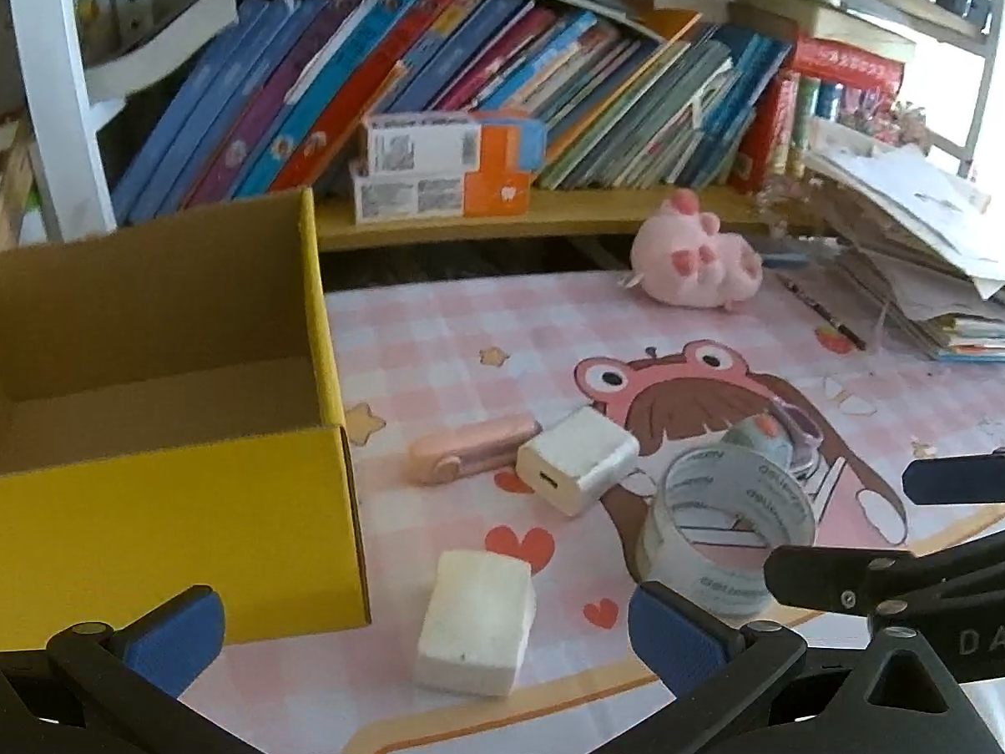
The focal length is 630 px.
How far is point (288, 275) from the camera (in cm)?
36.5
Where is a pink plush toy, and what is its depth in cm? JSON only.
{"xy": [684, 263], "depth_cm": 41.4}
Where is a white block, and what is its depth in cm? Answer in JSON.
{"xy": [479, 614], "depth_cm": 23.5}
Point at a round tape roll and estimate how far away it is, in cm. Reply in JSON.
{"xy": [739, 482], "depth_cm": 29.6}
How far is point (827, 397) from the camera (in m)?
0.390
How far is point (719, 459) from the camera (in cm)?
29.2
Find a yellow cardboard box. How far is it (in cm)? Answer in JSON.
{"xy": [90, 429], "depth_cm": 35.9}
